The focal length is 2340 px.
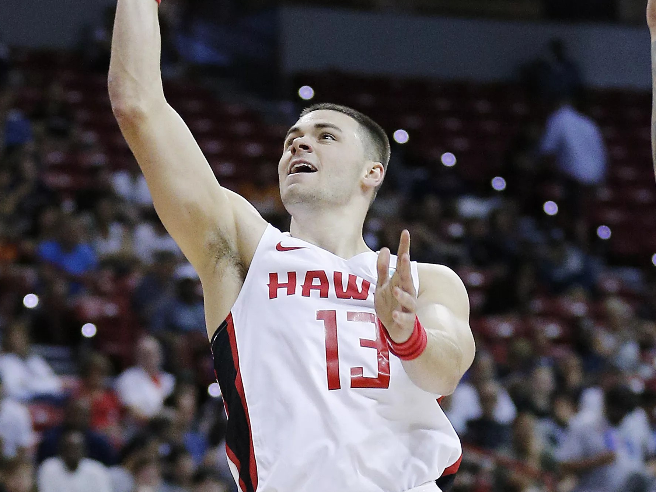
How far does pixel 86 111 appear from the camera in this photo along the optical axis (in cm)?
3125

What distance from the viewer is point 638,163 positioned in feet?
121

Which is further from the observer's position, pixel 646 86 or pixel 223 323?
pixel 646 86

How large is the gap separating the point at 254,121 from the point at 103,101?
11.3ft

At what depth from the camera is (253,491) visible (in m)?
6.88

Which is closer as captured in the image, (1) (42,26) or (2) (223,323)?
(2) (223,323)

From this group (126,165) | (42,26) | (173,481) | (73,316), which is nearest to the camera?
(173,481)

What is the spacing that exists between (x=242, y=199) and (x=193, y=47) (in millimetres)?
29043

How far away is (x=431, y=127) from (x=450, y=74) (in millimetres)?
3716

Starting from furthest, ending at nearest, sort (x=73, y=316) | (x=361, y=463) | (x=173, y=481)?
(x=73, y=316) > (x=173, y=481) > (x=361, y=463)

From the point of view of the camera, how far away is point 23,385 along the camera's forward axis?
1994 cm

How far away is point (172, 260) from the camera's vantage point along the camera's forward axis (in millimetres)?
23463

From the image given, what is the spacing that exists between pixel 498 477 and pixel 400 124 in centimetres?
1587

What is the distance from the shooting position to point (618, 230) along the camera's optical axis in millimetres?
33639

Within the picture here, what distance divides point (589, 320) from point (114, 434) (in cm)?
973

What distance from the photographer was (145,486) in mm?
17180

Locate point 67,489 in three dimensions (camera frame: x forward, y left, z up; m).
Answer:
(17.37, 1.93, -1.81)

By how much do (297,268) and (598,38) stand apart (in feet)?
108

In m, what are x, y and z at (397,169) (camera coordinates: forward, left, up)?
(30.78, -0.91, 1.00)

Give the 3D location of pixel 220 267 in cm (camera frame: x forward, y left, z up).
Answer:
(739, 34, -7)

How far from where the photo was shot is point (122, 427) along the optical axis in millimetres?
19422

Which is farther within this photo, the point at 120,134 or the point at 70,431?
the point at 120,134

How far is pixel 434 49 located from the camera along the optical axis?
38765 mm
